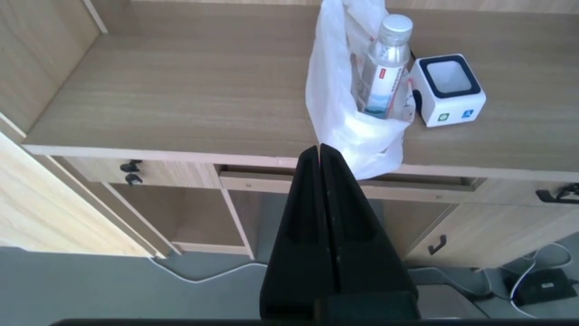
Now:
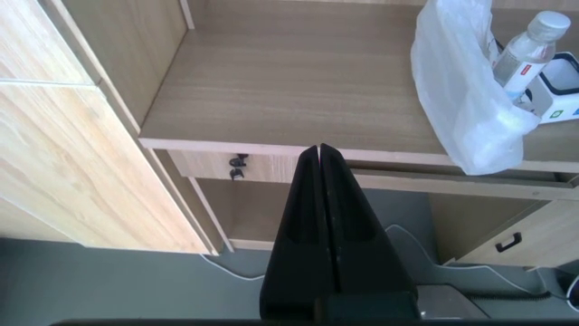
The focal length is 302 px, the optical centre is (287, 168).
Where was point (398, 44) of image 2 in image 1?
[309, 46]
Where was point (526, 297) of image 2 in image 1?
[470, 298]
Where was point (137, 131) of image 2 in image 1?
[23, 137]
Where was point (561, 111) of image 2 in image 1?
[447, 114]
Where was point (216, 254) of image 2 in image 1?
[163, 256]
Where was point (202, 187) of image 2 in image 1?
[120, 193]
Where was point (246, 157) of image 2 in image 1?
[139, 162]
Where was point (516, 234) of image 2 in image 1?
[442, 237]
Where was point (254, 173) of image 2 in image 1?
[155, 178]
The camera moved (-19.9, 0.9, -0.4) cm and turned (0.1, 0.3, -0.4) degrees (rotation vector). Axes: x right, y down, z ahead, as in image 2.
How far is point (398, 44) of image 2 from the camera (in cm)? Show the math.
Match in image 1: (309, 46)
Lens distortion: small
With the camera's turn undone = (309, 46) rotated by (-0.1, -0.3, 0.4) degrees = (308, 47)
Disparity in x = 308 - 398 = -90 px
Pixels from centre = 308 - 287 = 21 px
Depth = (focal length × move right - pixels from centre × move ahead) / disparity = (302 × (-19.9) - 21 × (-0.4)) / (-90) = (-6009.8 - (-8.4)) / (-90) = -6001.4 / (-90) = 66.7 cm
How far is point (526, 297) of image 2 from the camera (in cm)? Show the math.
Match in image 1: (470, 298)
Lens distortion: small
With the camera's turn undone = (470, 298) rotated by (-0.1, -0.3, 0.4) degrees = (467, 299)
Disparity in x = 467 - 526 = -59 px
Pixels from centre = 467 - 287 = 180 px
Depth = (focal length × move right - pixels from centre × move ahead) / disparity = (302 × (-19.9) - 180 × (-0.4)) / (-59) = (-6009.8 - (-72)) / (-59) = -5937.8 / (-59) = 100.6 cm
